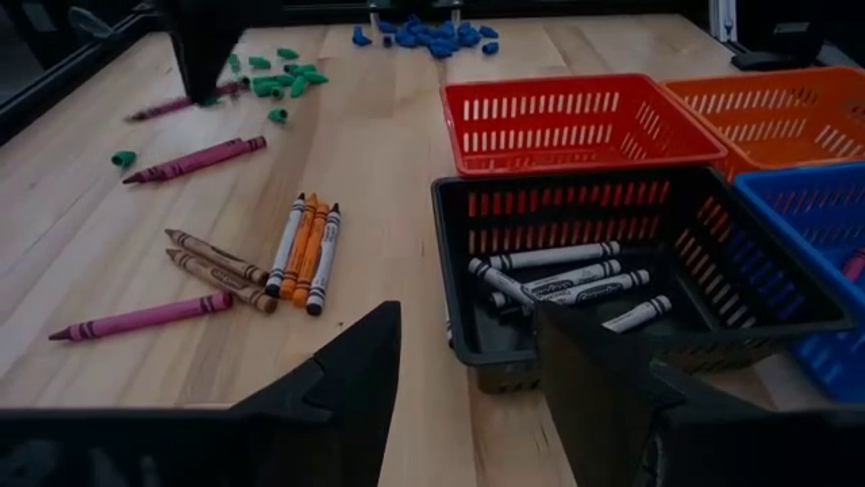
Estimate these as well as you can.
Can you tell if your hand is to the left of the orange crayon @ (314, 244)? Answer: No
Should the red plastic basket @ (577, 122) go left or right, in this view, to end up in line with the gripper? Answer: left
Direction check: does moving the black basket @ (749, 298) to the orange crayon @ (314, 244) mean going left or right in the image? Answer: left
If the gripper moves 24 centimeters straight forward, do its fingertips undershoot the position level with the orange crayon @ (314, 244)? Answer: No
